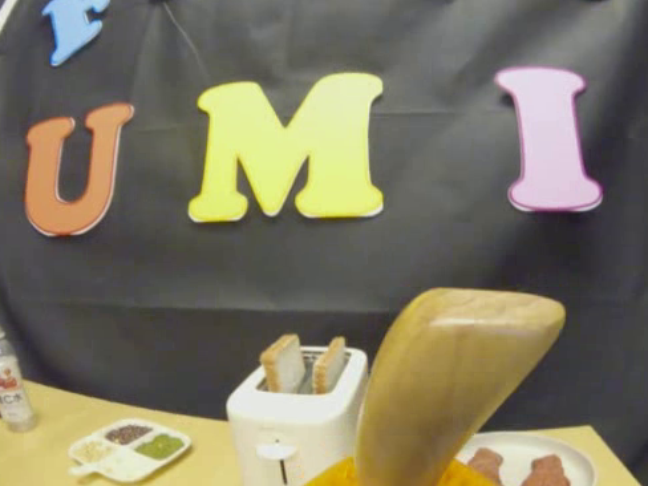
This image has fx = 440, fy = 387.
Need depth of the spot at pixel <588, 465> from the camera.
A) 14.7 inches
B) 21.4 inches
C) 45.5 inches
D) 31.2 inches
A)
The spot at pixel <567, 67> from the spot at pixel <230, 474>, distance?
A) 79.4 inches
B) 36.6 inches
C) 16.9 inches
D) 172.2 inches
B)
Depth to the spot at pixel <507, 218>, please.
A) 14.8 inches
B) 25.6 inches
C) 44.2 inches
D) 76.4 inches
B)
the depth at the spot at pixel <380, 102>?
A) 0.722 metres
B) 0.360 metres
A)
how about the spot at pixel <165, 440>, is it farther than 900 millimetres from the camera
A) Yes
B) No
B)
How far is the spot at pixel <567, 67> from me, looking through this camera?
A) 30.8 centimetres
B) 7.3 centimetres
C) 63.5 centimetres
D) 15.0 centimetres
C)
